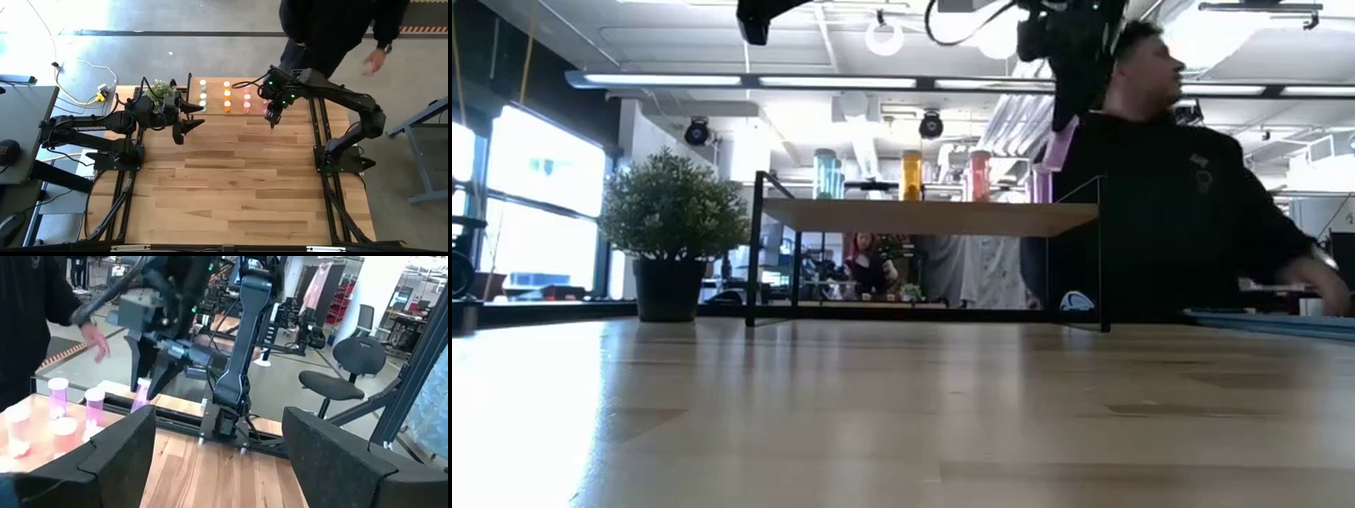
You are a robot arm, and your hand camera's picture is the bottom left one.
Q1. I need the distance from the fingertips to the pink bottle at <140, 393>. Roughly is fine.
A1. approximately 324 millimetres

